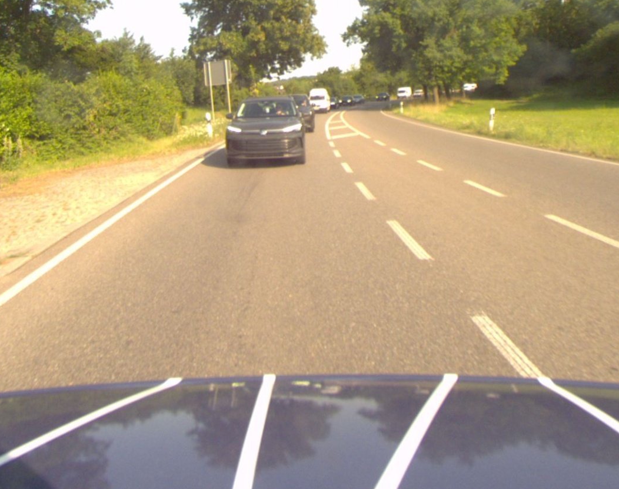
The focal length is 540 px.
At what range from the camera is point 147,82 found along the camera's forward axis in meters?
24.3

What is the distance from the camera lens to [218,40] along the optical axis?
38141 mm

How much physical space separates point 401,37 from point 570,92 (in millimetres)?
28405

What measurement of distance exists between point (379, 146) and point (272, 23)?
28339 mm

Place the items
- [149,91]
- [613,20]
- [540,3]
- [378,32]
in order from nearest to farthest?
[149,91]
[378,32]
[613,20]
[540,3]

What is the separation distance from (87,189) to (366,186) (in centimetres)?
567

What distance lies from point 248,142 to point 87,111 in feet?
28.7

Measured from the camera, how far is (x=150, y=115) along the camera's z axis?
2103 cm

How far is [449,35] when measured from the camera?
48.7 metres

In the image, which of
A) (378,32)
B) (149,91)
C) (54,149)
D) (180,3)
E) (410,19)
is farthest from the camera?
(410,19)

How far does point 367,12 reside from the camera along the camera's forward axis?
45792 mm

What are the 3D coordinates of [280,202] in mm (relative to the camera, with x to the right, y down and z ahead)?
(-483, -677, 8646)

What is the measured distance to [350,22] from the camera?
48.8m

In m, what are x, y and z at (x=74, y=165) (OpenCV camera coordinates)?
(-7.06, -2.30, 15.47)

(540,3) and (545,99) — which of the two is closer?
(545,99)

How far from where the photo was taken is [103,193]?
1004cm

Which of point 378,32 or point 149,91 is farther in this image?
point 378,32

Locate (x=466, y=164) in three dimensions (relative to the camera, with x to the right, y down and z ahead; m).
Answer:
(3.53, -1.84, 12.46)

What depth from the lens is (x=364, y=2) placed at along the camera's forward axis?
5275cm

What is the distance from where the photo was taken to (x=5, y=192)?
11.0 metres

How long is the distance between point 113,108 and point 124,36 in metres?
15.9

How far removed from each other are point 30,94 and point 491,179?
45.2 feet

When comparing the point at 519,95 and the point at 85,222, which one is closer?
the point at 85,222
